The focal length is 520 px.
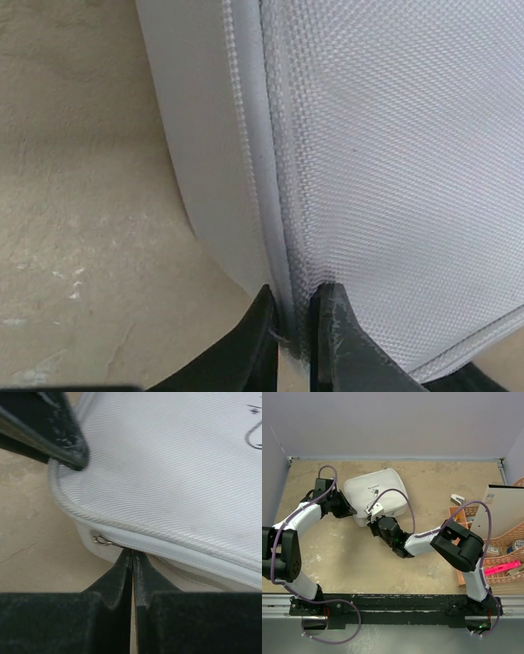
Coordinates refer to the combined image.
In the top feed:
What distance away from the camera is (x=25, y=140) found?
0.584 ft

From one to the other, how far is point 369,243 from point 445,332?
5.4 cm

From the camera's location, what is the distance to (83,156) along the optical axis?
187 mm

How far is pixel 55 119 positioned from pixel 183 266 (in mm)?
75

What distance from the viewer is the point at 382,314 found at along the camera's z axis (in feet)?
0.51

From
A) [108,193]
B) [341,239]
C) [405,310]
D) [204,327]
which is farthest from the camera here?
[204,327]

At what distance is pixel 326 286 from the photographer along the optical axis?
136 millimetres

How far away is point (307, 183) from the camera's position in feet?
0.41

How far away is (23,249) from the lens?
0.619 feet

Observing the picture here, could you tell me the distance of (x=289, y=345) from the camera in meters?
0.14

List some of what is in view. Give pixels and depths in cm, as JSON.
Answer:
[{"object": "lid", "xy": [468, 131], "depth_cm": 14.4}]

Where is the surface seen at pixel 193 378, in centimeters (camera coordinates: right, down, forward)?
(-1.1, 3.0, 8.5)

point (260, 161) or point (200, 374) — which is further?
point (260, 161)

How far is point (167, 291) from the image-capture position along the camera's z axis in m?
0.22

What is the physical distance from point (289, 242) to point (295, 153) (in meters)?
0.02

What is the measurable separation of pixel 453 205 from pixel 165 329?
0.13m

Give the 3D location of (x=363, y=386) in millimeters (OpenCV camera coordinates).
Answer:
(16, 30, 78)

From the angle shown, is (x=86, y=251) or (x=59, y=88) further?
(x=86, y=251)
